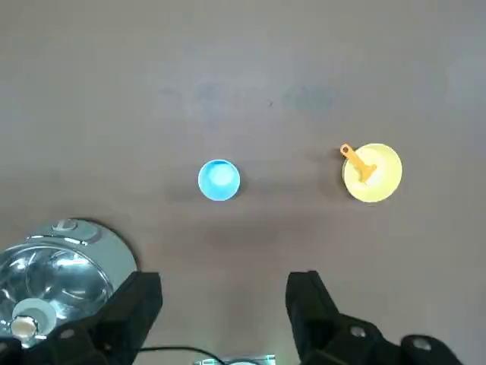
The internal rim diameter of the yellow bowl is 10.6 centimetres.
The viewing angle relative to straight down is 10 degrees.
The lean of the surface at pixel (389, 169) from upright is 23 degrees.
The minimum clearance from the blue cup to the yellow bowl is 20.5 centimetres.
